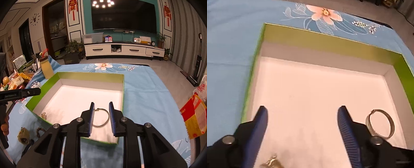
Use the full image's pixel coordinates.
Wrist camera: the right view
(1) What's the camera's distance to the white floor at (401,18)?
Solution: 83.3 inches
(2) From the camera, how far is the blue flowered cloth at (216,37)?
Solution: 10.7 inches
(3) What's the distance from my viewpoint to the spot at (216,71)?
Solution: 9.1 inches
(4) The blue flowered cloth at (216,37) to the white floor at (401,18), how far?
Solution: 103.0 inches
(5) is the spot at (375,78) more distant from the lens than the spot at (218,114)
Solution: yes
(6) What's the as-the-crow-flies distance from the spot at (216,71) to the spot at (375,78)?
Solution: 12.2 inches
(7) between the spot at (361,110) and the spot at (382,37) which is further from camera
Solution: the spot at (382,37)
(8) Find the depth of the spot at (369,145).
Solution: 2.9 inches
